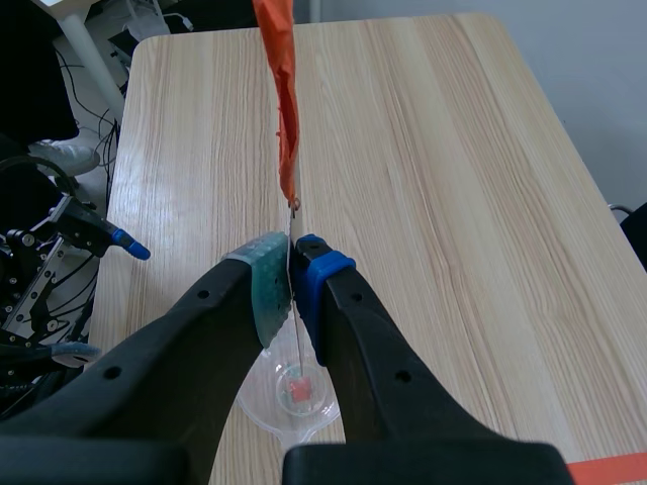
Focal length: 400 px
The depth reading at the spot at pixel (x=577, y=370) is 387 mm.
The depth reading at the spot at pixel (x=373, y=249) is 457 mm.
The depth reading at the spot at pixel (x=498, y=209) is 485 mm.
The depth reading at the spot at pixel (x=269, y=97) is 581 mm.
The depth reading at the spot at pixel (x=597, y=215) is 480 mm.
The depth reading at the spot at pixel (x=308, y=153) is 530 mm.
